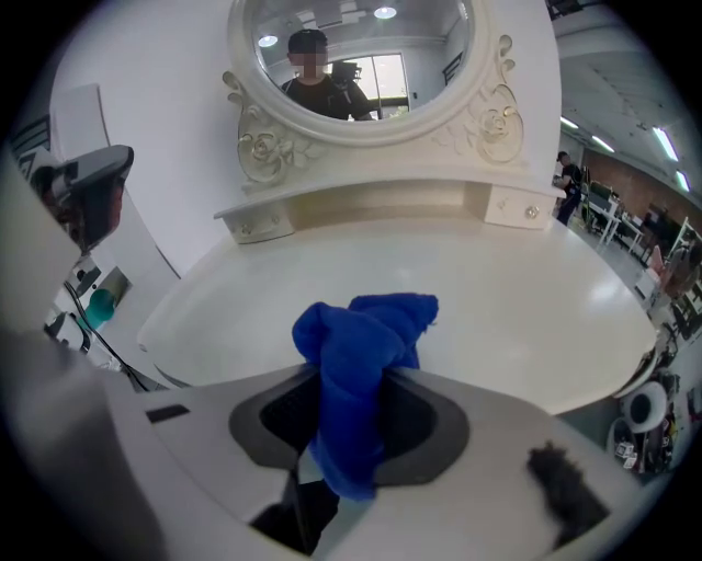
Question: How far away does the cloth near <361, 352> sit from the point where this was shot, in cm? A rough figure will do. Digits only.
Answer: 9

Question: Checking: how far is pixel <246, 332> from my camera right now, in cm? A rough figure will do. Digits only.
Answer: 16

Question: Range to the tabletop near <495, 295>, in cm? A rough figure will do. Digits only.
Answer: 15

Question: For this image, is pixel <219, 378> less than 23 cm away from the camera? Reply YES or NO.
Answer: YES

Question: Of the two, pixel <309, 320> and pixel <233, 173>, which one is farther back?
Answer: pixel <233, 173>

Question: Pixel <245, 244> vs pixel <317, 141>, which is nearer the lens?
Answer: pixel <317, 141>

Question: What's the camera's distance to pixel <416, 133>, in cm? A rough figure will do. Digits only.
Answer: 24

